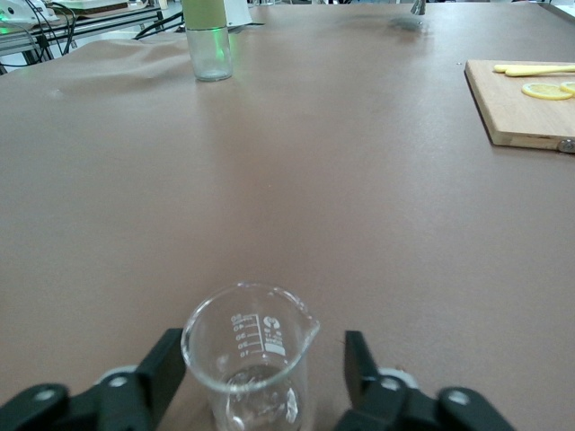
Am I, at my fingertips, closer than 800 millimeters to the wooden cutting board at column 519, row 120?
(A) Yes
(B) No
A
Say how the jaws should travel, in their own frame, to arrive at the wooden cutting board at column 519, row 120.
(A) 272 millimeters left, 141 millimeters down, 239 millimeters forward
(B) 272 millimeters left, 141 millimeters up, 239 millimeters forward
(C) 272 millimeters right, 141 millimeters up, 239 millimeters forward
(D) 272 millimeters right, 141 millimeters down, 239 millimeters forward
C
